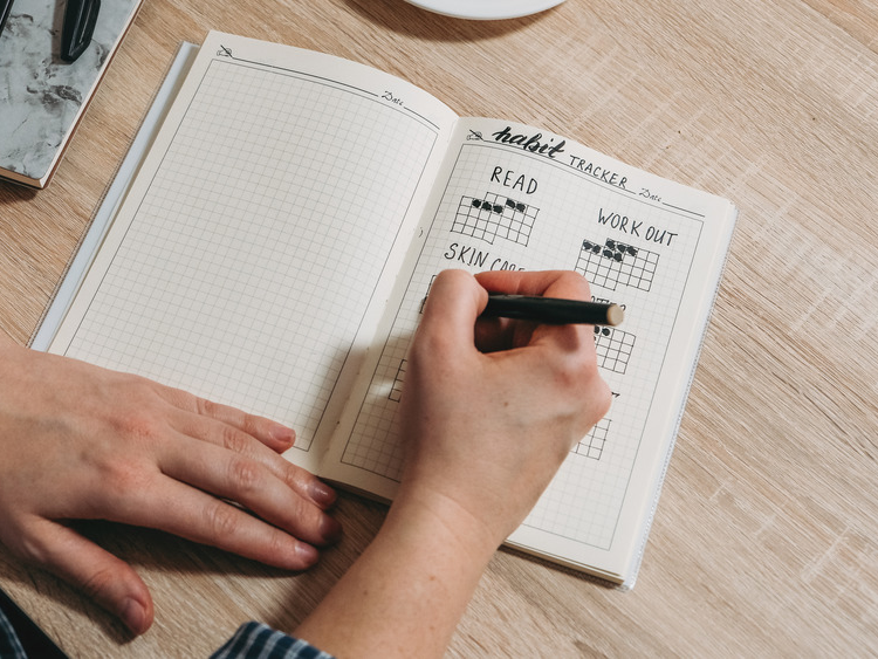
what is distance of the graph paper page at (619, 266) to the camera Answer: Around 443 millimeters
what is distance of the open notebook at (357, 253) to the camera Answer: Around 441 millimeters
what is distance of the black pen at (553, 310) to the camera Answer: Around 382 millimeters
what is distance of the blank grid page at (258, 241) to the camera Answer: Around 445 millimeters
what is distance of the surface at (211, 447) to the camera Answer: Around 397 millimeters
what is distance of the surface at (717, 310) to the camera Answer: Around 442 millimeters
